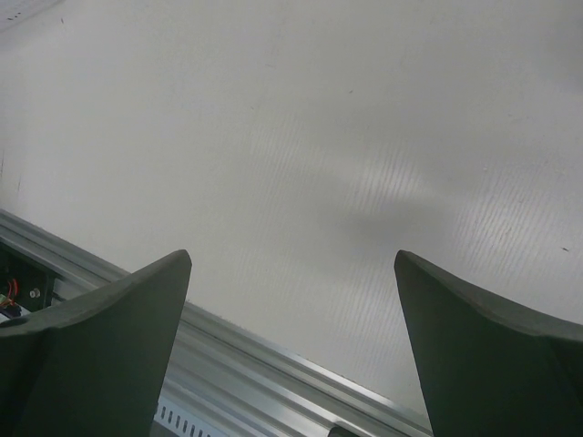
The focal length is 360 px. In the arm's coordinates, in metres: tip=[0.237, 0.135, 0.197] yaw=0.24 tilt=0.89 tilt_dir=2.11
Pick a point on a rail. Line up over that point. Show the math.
Rail: pixel (273, 364)
Spot straight below the gripper: (364, 233)
Gap right in the image: about -0.094 m
Gap up in the image: about -0.141 m
Image right, in the arm's axes = (cos(yaw), sin(yaw)) = (cos(0.24), sin(0.24)) = (0.971, 0.238)
Image up, in the arm's axes = (-sin(yaw), cos(yaw)) = (-0.238, 0.971)
Move = gap right * image right + gap up * image up = -0.094 * (0.971, 0.238) + (-0.141) * (-0.238, 0.971) = (-0.058, -0.159) m
New position = tip + move = (0.237, 0.135) + (-0.058, -0.159) = (0.179, -0.024) m
Length of the move = sqrt((-0.058)^2 + (-0.159)^2) = 0.169 m
Lined up before the move (within 0.02 m)? 0.169 >= 0.02, so no
